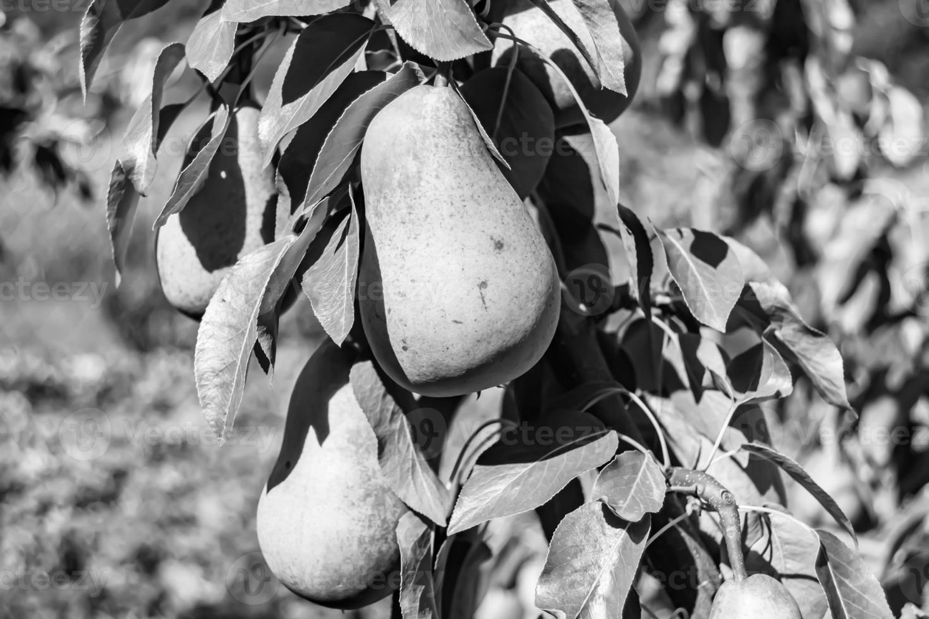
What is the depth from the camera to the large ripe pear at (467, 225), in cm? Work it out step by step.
Opposite edges: (374, 117), (507, 383)
Physical size parallel to the image plane ≈ 10.3 cm
Size in pixels = sqrt((507 - 374)^2 + (383 - 117)^2) = 297 px
Focal length ≈ 2340 px
Distance = focal length * physical size / size in pixels = 2340 * 10.3 / 297 = 81.2 cm
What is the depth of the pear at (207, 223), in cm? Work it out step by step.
Opposite edges: (249, 107), (187, 313)
Physical size parallel to the image plane ≈ 8.2 cm
Size in pixels = sqrt((249 - 187)^2 + (313 - 107)^2) = 215 px
Distance = focal length * physical size / size in pixels = 2340 * 8.2 / 215 = 89.2 cm
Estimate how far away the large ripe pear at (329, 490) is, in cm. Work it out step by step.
Opposite edges: (346, 346), (326, 606)
Physical size parallel to the image plane ≈ 9.8 cm
Size in pixels = sqrt((346 - 326)^2 + (606 - 346)^2) = 261 px
Distance = focal length * physical size / size in pixels = 2340 * 9.8 / 261 = 87.9 cm
